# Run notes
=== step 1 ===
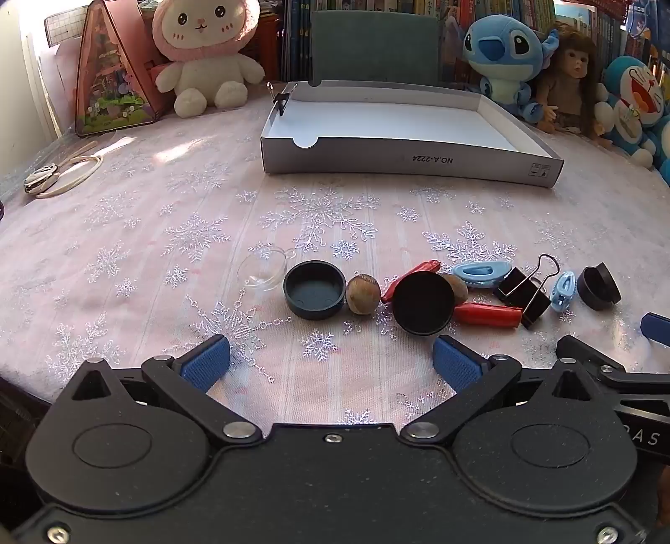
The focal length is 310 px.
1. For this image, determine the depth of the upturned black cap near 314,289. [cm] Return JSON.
{"estimate_cm": 17.2}
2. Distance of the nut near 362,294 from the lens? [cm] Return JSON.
{"estimate_cm": 15.9}
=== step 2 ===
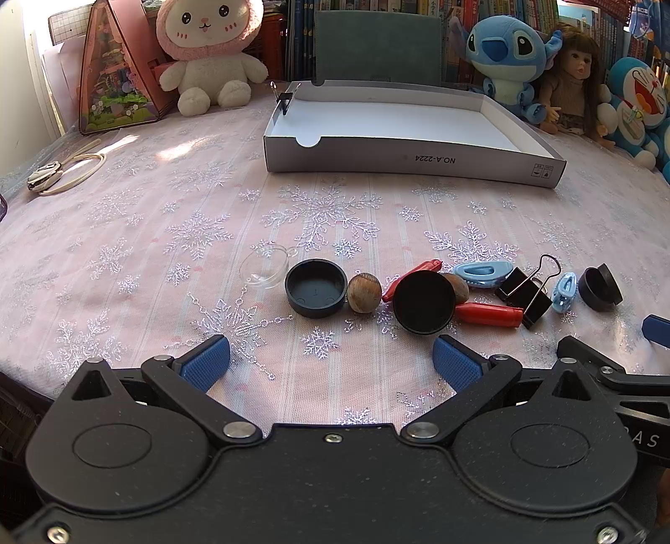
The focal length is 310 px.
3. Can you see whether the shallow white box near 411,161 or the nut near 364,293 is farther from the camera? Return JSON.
{"estimate": "shallow white box"}
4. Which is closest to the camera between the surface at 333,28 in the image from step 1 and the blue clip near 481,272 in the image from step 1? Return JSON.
{"estimate": "blue clip near 481,272 in the image from step 1"}
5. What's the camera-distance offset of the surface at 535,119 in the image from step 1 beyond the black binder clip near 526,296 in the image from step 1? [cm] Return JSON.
{"estimate_cm": 23.7}
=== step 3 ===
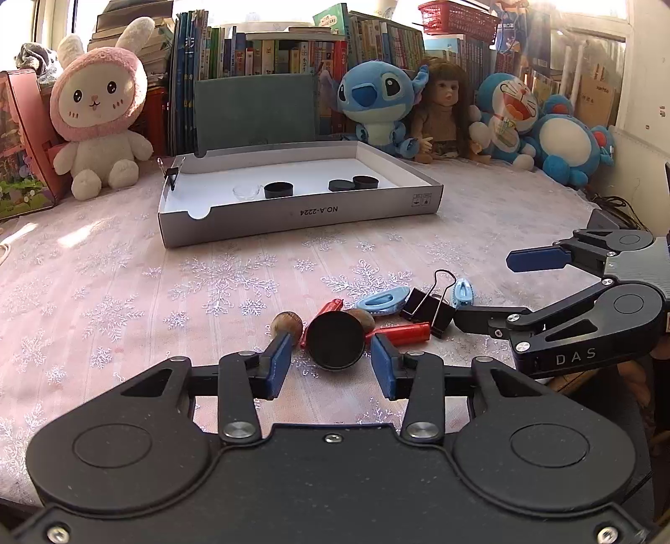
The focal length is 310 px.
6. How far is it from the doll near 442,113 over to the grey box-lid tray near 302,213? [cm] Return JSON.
{"estimate_cm": 46.3}
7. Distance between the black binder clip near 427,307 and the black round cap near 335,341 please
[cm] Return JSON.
{"estimate_cm": 7.0}
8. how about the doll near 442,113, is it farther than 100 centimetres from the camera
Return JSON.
{"estimate": false}
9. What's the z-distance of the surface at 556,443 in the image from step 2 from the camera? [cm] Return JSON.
{"estimate_cm": 4.5}
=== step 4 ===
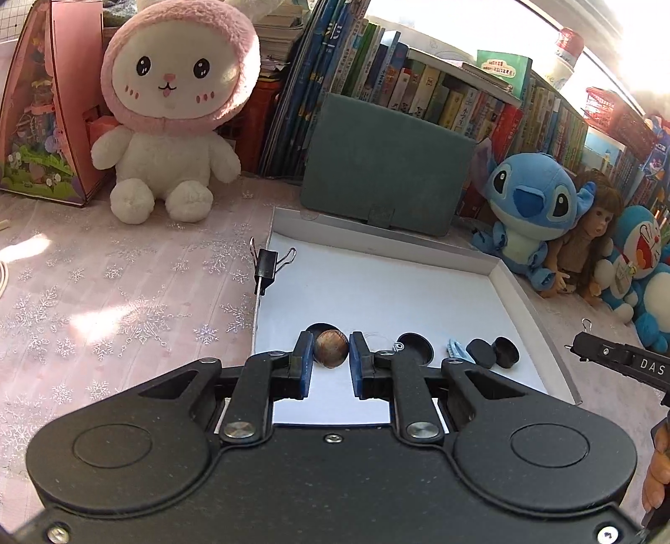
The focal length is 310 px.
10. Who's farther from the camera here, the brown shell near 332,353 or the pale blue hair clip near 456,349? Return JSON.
{"estimate": "pale blue hair clip"}
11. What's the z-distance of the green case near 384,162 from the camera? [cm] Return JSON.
{"estimate_cm": 37.5}
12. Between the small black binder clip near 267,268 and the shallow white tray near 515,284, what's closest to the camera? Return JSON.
{"estimate": "small black binder clip"}
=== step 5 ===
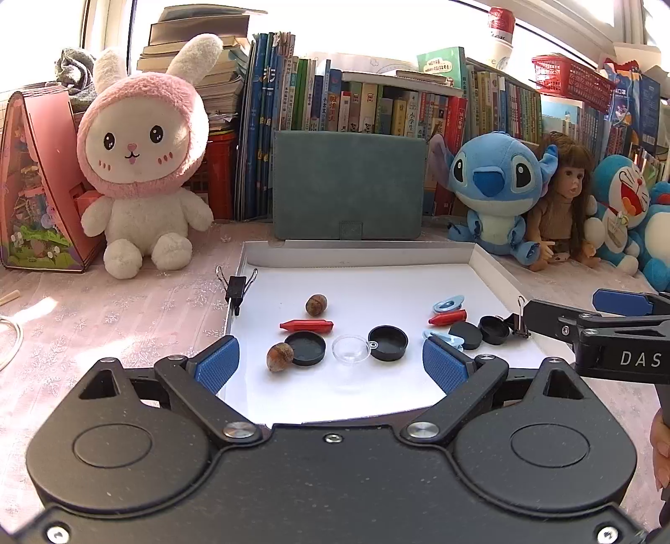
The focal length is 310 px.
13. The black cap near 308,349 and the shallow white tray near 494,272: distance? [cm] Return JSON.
{"estimate_cm": 24.9}
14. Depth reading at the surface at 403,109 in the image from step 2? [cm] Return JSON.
{"estimate_cm": 39.5}
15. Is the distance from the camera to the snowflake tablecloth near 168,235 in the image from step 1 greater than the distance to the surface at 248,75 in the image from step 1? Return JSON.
{"estimate": false}
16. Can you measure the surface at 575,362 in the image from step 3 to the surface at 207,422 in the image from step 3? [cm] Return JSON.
{"estimate_cm": 17.8}
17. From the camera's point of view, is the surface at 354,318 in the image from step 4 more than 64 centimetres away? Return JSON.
{"estimate": false}
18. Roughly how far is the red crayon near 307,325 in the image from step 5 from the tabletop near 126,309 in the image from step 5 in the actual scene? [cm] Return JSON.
{"estimate_cm": 18.4}
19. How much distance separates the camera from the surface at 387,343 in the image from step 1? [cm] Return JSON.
{"estimate_cm": 15.4}
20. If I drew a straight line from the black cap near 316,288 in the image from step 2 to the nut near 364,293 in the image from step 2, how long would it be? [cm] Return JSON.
{"estimate_cm": 2.9}
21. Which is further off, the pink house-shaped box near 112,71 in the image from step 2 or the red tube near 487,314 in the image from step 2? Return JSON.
{"estimate": "pink house-shaped box"}
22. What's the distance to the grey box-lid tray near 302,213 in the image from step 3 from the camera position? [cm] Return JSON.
{"estimate_cm": 28.7}
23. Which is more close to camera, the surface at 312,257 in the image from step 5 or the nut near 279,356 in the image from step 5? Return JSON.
{"estimate": "nut near 279,356 in the image from step 5"}
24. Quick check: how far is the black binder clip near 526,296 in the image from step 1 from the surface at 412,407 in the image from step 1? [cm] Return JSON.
{"estimate_cm": 9.7}
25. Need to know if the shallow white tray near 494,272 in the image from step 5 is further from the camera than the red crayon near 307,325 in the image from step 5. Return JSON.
{"estimate": true}
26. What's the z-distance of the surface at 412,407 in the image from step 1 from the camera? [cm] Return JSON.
{"estimate_cm": 13.0}
